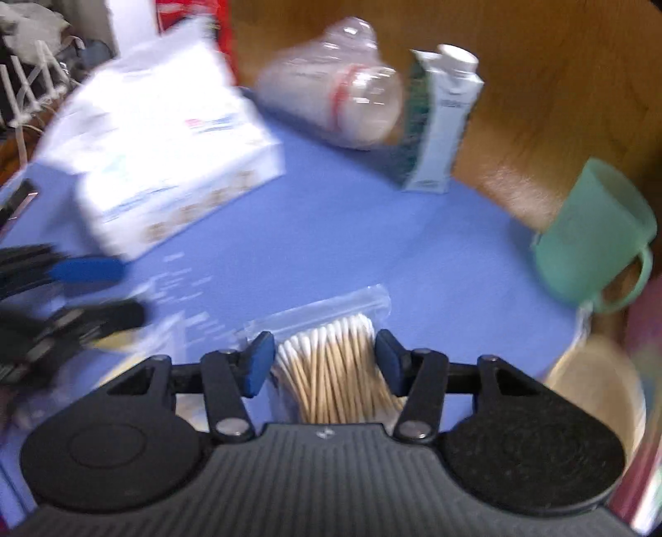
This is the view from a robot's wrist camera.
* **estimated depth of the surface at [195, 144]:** 195mm
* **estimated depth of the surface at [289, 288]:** 193mm
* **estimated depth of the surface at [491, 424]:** 52mm
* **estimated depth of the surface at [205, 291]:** 190mm
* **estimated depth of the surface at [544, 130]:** 227mm
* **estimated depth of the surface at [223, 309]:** 183mm
